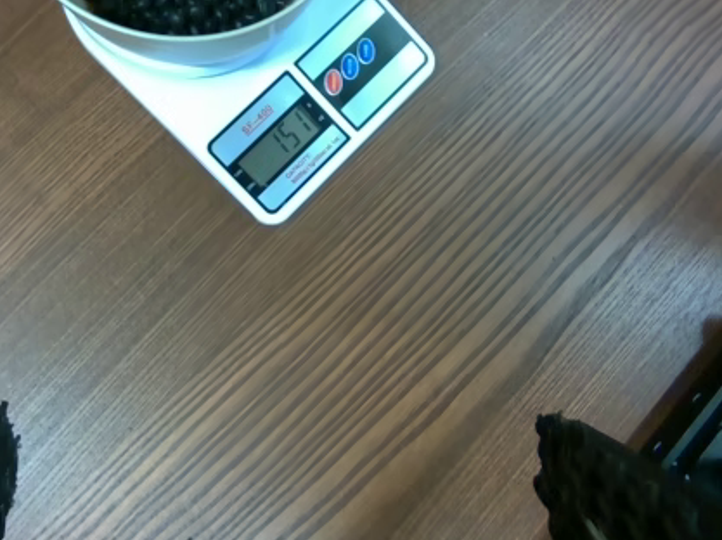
[request] What's the along-axis gap between the gripper tips and the white scale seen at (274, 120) in millimetres? Answer in a sentence.
[reply] The along-axis distance from the fingertips to the white scale works out to 255 millimetres.
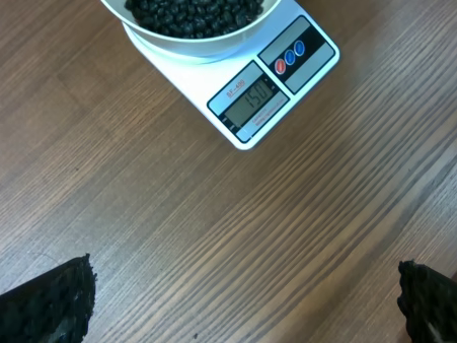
[request] What's the along-axis gap between the gripper tips and the white scale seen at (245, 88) in millimetres? Answer in a sentence.
[reply] The along-axis distance from the fingertips to the white scale works out to 255 millimetres.
